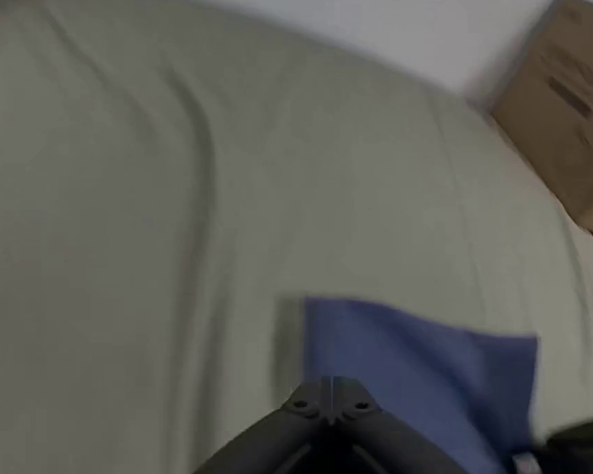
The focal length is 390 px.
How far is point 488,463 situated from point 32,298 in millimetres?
347

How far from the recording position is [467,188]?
1.962ft

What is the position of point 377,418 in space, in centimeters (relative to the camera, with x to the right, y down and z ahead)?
(1.8, 4.2, 8.3)

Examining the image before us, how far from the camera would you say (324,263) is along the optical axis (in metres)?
0.354

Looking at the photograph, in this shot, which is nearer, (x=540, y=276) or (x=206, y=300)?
(x=206, y=300)

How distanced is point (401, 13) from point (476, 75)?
1.094 ft

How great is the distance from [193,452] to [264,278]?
0.150 m

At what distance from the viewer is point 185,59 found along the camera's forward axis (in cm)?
56.6

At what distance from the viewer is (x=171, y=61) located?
54.5 cm

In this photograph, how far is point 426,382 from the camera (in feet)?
0.867

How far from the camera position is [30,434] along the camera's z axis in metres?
0.171

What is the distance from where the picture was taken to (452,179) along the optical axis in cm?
59.7

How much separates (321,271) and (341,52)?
77.5 cm

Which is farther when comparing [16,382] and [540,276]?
[540,276]

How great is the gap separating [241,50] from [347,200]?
1.398 feet

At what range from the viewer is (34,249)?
0.253m

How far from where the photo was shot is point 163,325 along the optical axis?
0.255 meters

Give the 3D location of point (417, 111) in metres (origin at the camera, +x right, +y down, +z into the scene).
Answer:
(0.259, -0.272, 0.794)

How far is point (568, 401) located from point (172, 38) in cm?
78.8

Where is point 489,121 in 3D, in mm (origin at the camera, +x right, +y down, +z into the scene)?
(566, -337, 1029)

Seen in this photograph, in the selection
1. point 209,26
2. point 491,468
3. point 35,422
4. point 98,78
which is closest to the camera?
point 35,422

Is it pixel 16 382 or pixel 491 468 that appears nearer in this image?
pixel 16 382

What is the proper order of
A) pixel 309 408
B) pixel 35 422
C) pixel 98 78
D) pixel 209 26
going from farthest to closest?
1. pixel 209 26
2. pixel 98 78
3. pixel 35 422
4. pixel 309 408
